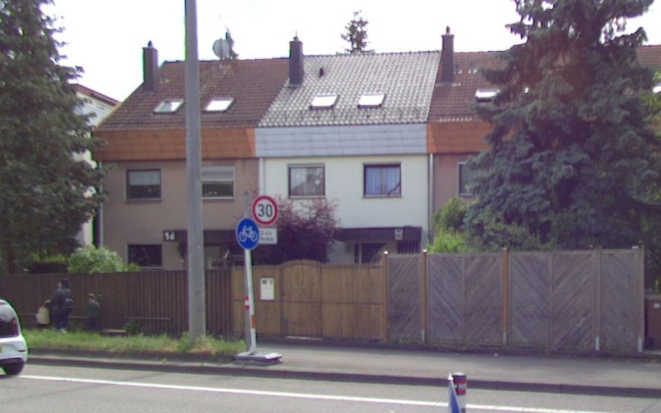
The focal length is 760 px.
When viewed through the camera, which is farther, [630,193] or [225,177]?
[225,177]

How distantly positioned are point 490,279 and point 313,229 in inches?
386

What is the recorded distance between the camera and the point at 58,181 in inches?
1081

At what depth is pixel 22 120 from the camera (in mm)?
27598

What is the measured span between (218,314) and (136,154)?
1123 centimetres

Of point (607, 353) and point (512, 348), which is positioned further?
point (512, 348)

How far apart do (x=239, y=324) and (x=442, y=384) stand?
8.28 m

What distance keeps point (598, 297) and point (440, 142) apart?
13796mm

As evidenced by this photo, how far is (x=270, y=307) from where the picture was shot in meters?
18.2

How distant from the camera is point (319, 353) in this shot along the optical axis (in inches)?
628

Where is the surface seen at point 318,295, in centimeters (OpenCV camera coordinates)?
(-24, 197, 1733)

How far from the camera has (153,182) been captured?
2914 cm

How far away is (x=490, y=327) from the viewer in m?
14.4

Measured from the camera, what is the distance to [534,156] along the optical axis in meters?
15.3

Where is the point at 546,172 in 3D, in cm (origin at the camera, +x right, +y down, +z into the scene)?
(431, -67, 1486)

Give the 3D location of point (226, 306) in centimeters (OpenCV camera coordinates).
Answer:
(-253, 244, 1929)

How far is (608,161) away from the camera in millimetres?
15476

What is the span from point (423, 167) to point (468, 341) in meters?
12.5

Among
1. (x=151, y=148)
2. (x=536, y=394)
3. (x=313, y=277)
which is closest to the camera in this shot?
(x=536, y=394)

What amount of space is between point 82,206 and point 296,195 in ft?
23.2

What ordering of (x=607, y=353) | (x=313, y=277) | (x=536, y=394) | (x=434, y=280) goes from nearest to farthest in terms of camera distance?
(x=536, y=394)
(x=607, y=353)
(x=434, y=280)
(x=313, y=277)

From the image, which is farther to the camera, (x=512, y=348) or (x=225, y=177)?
(x=225, y=177)

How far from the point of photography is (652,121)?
1418 cm
